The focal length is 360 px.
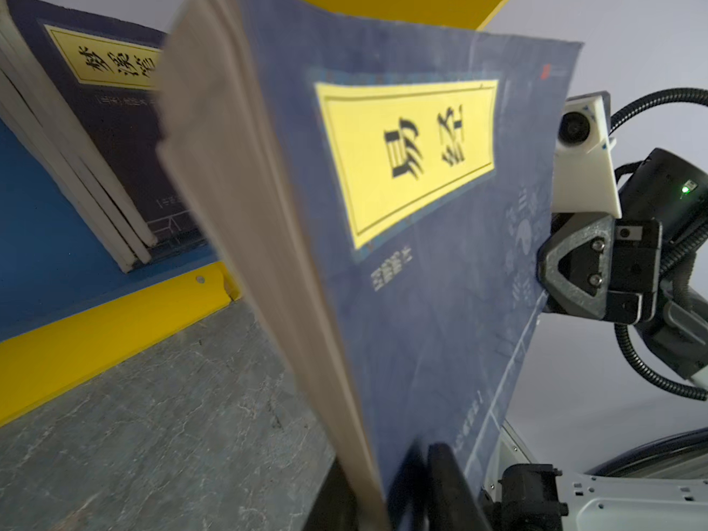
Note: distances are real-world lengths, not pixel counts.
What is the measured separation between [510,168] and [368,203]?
3.91 inches

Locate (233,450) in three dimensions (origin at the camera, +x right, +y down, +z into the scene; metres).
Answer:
(-0.111, 0.162, 0.356)

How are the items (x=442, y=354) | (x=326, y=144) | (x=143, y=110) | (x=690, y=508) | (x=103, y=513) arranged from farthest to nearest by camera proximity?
1. (x=690, y=508)
2. (x=103, y=513)
3. (x=143, y=110)
4. (x=442, y=354)
5. (x=326, y=144)

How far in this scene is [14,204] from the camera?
8.17 inches

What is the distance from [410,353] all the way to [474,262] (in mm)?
46

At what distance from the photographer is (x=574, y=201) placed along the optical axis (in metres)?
0.249

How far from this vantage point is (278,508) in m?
0.352

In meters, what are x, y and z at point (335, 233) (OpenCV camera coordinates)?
(-0.003, -0.005, 0.065)

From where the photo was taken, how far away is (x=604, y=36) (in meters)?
0.529

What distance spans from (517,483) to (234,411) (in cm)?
34.6

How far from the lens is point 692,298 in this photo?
27.7 centimetres

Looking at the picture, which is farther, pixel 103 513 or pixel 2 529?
pixel 103 513

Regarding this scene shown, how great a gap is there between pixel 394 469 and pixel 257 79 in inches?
2.97

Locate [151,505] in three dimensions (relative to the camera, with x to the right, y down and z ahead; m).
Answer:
(-0.152, 0.171, 0.294)

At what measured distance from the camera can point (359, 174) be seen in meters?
0.068

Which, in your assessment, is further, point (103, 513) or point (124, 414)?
point (124, 414)

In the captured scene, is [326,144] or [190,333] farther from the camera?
[190,333]

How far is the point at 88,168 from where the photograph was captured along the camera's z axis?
8.20 inches

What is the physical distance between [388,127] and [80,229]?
8.71 inches

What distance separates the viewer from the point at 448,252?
101 mm

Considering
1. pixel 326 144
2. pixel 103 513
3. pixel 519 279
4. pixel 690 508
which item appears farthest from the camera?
pixel 690 508

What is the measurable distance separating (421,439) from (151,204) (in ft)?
0.635

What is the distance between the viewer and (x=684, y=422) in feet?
1.974
